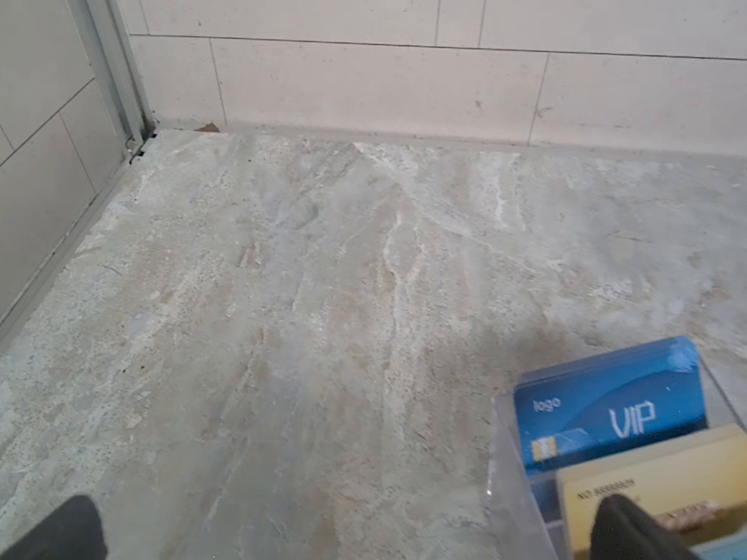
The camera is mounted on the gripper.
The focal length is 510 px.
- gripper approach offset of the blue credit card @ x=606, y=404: 0.104 meters
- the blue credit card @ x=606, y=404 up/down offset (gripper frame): down 0.076 meters
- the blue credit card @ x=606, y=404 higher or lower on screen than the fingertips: higher
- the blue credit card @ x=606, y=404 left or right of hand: right
